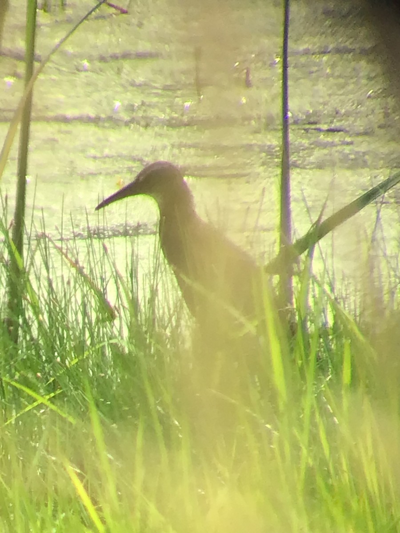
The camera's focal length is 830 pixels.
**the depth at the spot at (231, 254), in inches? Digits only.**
27.1

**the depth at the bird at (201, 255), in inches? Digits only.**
28.7

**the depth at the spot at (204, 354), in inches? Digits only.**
26.0

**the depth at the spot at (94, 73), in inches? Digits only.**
37.2

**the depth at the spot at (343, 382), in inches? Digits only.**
25.7

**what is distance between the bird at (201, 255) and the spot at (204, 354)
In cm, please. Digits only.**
10.5

